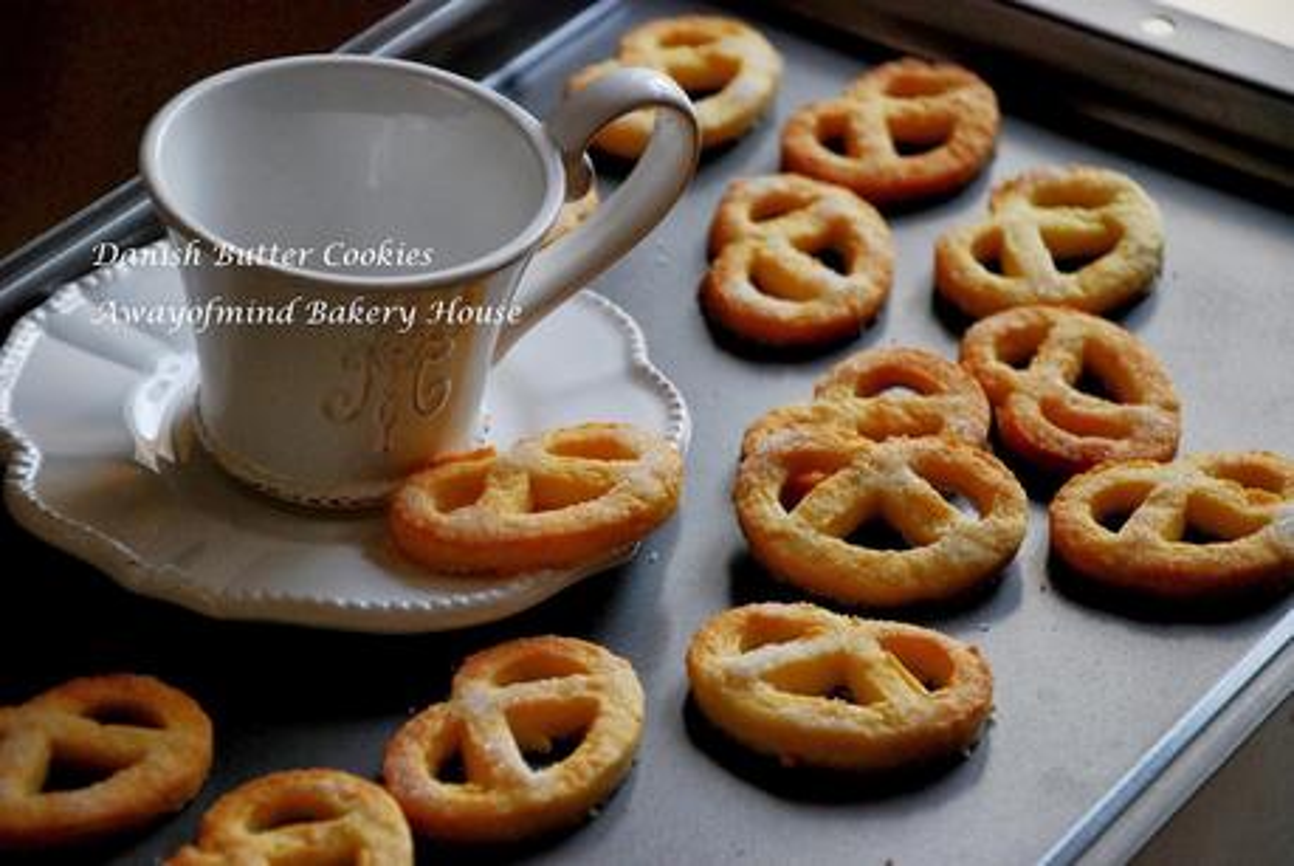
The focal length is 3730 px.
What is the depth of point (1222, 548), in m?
0.725
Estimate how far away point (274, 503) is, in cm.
72.2
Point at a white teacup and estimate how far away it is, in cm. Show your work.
Location: (379, 249)
Edges: (198, 356), (672, 86)
Size in the image = sqrt((672 - 198)^2 + (356 - 86)^2) = 546 px
True size: about 10.6 cm
Depth = focal length * true size / size in the image = 3730 * 10.6 / 546 = 72.4 cm
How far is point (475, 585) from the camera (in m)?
0.705
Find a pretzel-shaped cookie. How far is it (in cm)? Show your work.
Location: (838, 686)
Edges: (689, 667), (990, 709)
Size in the image = sqrt((990 - 689)^2 + (709 - 667)^2) = 304 px
True size: about 5.6 cm
Depth = focal length * true size / size in the image = 3730 * 5.6 / 304 = 68.7 cm
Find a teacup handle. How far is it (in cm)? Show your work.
Location: (624, 201)
Edges: (497, 359), (663, 77)
Size in the image = sqrt((663 - 497)^2 + (359 - 77)^2) = 327 px
True size: about 6.4 cm
Depth = focal length * true size / size in the image = 3730 * 6.4 / 327 = 73.0 cm
